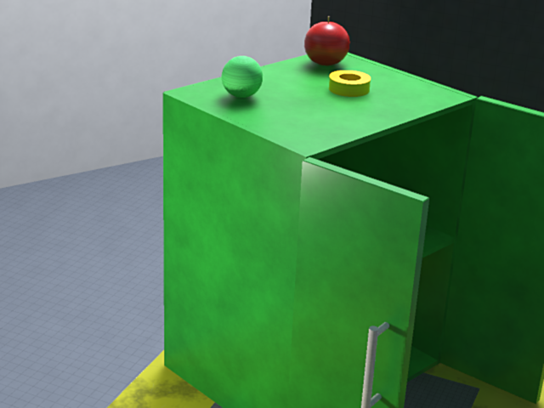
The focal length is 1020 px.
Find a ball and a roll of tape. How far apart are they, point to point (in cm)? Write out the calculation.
Ball: at (241, 76), depth: about 137.0 cm
Roll of tape: at (349, 83), depth: about 142.1 cm
Offset across the image: about 14.9 cm
Depth offset = 142.1 - 137.0 = 5.1 cm
Distance = sqrt(offset across the image^2 + depth offset^2) = sqrt(14.9^2 + 5.1^2) = 15.7 cm
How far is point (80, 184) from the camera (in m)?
4.07
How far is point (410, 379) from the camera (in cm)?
160.0
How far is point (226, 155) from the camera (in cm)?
134.5
